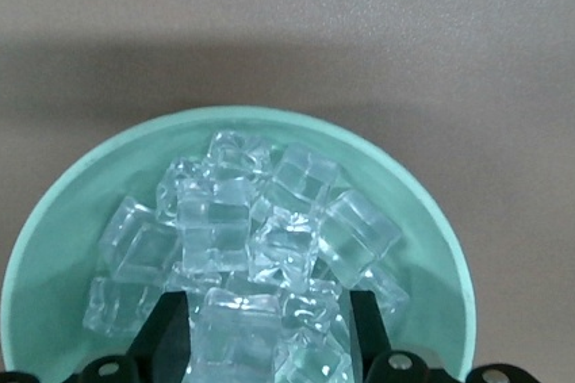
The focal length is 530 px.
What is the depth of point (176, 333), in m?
0.145
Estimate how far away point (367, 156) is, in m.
0.138
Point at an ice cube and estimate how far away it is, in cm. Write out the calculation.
Position in the image: (282, 248)
Edge pixels: (274, 283), (292, 212)
Size in pixels = √((292 − 274)² + (283 − 212)²) = 73 px
True size ≈ 2.4 cm
Depth = focal length × true size / size in pixels = 530 × 2.4 / 73 = 17.4 cm
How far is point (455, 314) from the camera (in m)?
0.149
